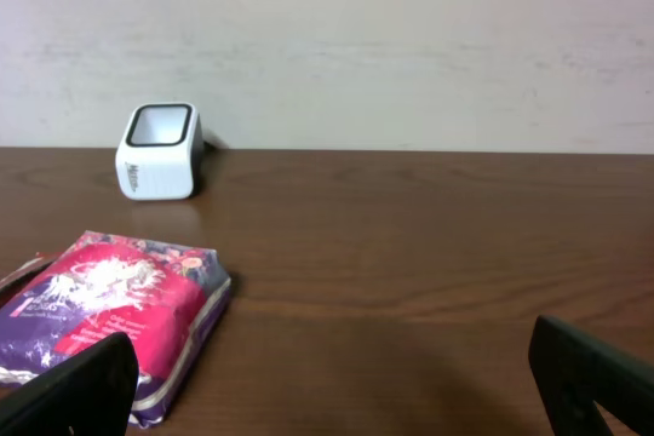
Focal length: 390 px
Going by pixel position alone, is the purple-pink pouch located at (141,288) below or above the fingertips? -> above
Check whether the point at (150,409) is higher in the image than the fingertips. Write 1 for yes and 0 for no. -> 0
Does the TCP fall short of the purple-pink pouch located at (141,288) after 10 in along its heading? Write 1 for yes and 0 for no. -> 0
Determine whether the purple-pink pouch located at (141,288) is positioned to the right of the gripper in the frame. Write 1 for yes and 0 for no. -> 0
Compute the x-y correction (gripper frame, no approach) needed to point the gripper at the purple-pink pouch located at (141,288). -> 4.8 in left, 3.2 in down
